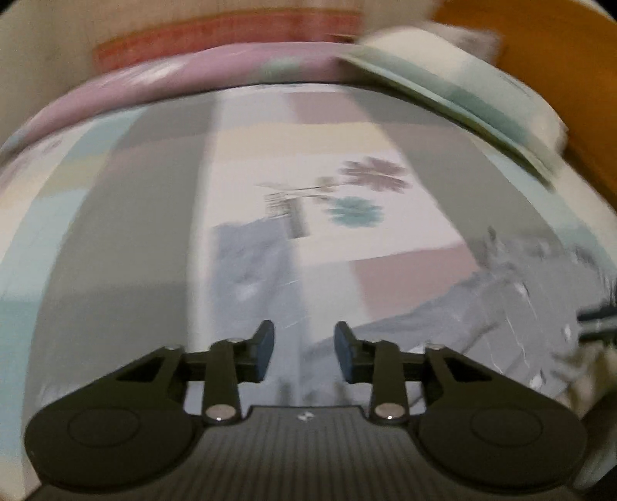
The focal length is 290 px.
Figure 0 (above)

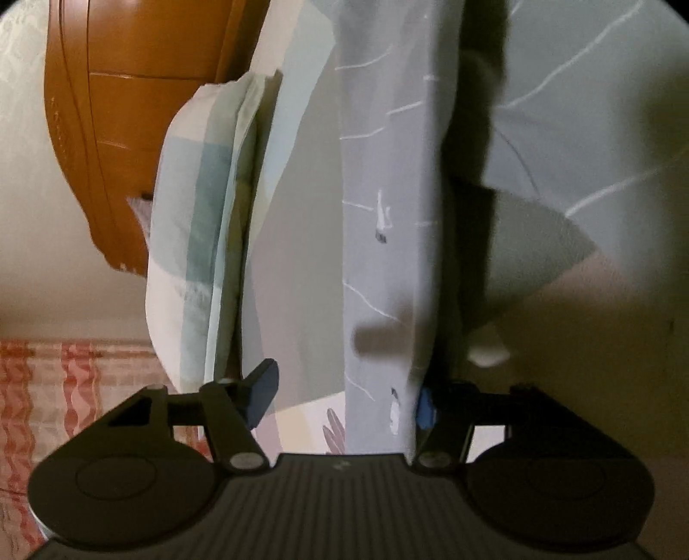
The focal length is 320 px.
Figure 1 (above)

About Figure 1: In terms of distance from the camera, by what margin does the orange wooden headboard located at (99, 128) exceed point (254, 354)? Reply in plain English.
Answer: Approximately 18.8 centimetres.
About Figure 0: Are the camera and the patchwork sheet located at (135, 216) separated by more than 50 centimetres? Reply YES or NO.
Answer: NO
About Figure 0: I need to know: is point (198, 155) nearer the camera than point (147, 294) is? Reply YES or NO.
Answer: NO
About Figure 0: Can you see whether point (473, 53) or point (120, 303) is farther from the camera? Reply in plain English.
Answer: Point (473, 53) is further away.
